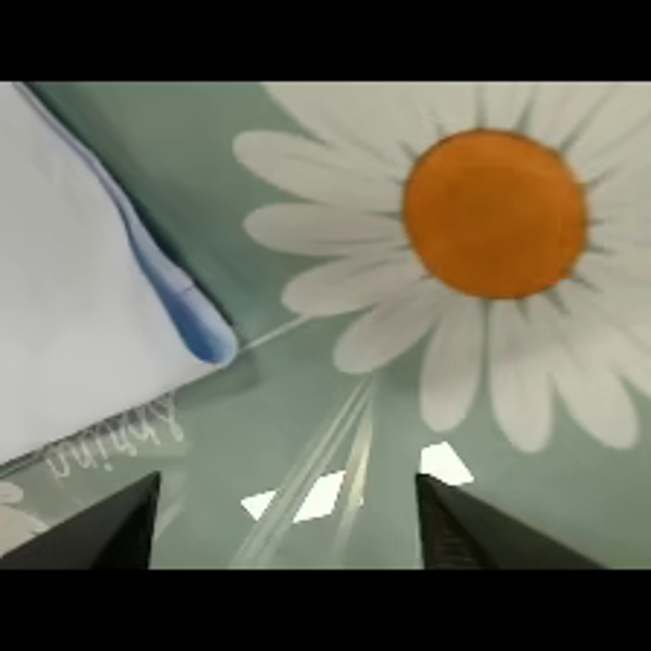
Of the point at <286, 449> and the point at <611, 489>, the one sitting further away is the point at <286, 449>.
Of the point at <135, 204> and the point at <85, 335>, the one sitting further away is the point at <85, 335>.
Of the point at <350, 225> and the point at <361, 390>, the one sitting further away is the point at <361, 390>.
